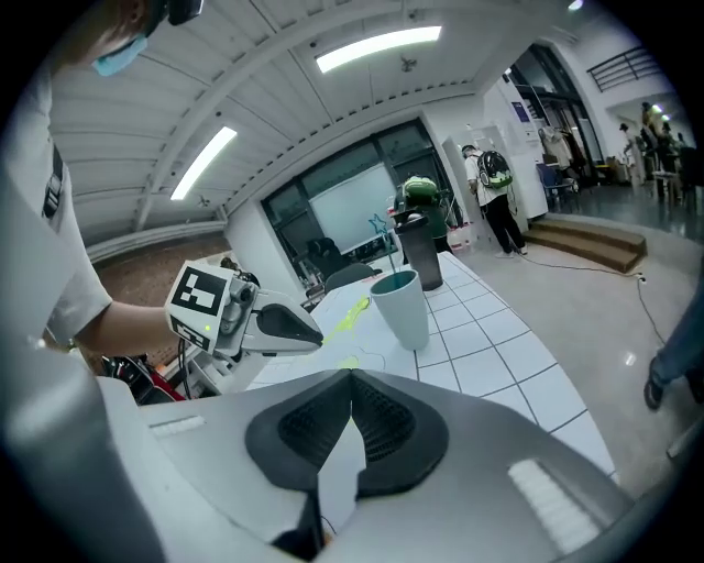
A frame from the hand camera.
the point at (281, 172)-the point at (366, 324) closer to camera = The point at (366, 324)
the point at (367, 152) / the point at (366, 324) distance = 3.5 meters
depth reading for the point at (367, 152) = 2.6 meters
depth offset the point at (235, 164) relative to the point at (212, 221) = -0.7 meters
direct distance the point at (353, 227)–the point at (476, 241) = 2.3 meters
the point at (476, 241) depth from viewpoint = 2.4 meters
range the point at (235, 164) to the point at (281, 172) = 0.8 meters
